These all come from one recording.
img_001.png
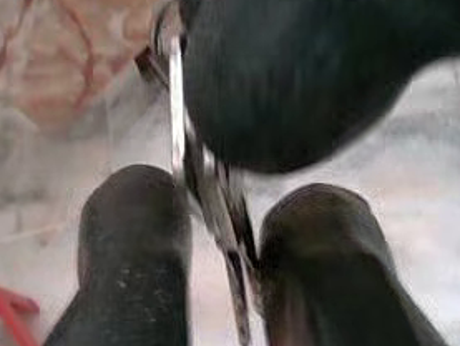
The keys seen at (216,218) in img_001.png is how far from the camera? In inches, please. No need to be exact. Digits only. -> 4
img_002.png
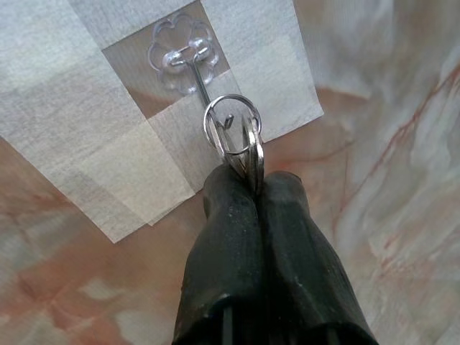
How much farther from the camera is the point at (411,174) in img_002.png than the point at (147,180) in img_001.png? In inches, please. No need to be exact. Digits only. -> 4
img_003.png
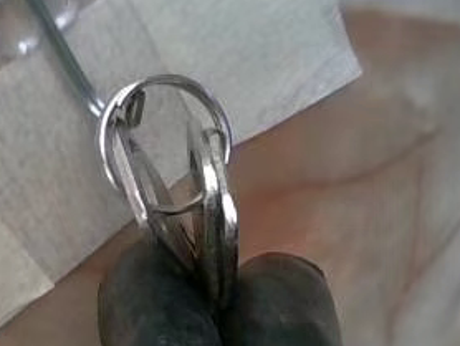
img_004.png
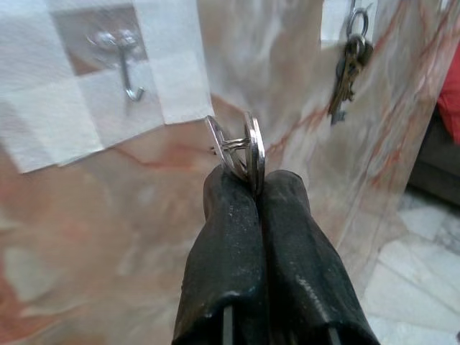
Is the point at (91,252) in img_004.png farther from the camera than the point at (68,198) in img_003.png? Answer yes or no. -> Yes
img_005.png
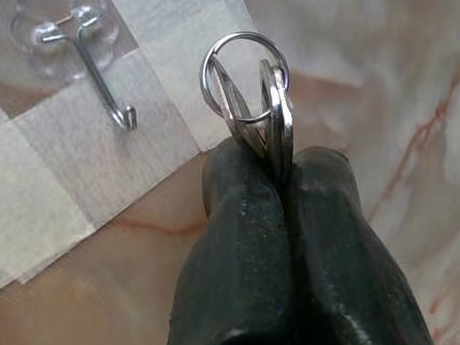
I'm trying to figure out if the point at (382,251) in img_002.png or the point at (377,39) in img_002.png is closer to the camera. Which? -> point at (377,39) in img_002.png
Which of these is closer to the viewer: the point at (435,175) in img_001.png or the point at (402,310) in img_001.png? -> point at (402,310) in img_001.png
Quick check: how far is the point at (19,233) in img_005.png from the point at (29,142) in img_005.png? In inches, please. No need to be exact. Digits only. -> 1
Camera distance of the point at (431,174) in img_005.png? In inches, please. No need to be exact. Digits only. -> 7
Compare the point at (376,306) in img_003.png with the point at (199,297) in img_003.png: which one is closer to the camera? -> point at (199,297) in img_003.png
